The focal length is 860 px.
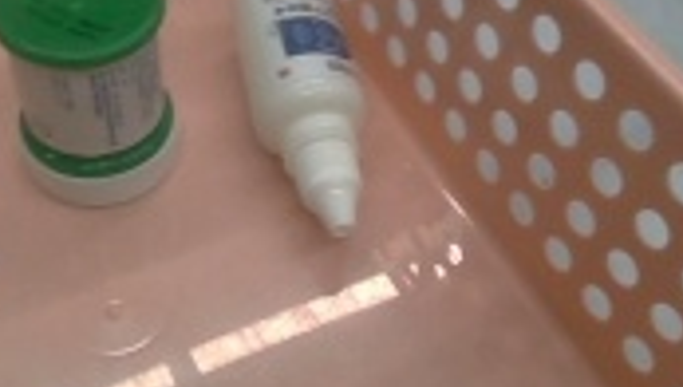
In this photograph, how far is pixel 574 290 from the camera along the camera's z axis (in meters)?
0.207

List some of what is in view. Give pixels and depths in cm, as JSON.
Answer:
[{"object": "bottle", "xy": [302, 88], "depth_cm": 22.0}, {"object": "jar", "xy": [76, 80], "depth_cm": 19.0}]

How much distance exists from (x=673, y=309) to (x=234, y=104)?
0.134m

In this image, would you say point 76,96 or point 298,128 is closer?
point 76,96

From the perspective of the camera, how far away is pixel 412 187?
0.240 metres

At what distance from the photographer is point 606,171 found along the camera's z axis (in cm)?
18.4

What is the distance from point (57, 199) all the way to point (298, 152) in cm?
6.5

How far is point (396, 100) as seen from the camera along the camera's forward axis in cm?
25.1

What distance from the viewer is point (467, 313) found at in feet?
0.718

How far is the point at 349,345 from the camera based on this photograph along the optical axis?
0.211m

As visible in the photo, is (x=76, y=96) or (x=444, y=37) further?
(x=444, y=37)

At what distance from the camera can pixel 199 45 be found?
0.864ft

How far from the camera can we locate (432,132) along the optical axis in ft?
0.786

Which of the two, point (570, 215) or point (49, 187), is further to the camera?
point (49, 187)

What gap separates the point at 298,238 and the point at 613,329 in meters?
0.082

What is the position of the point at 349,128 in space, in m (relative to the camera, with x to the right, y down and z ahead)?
(0.002, -0.017, 0.221)

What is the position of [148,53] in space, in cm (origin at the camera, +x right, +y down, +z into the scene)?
(-4.4, -3.2, 19.5)

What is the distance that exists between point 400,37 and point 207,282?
8.5 centimetres
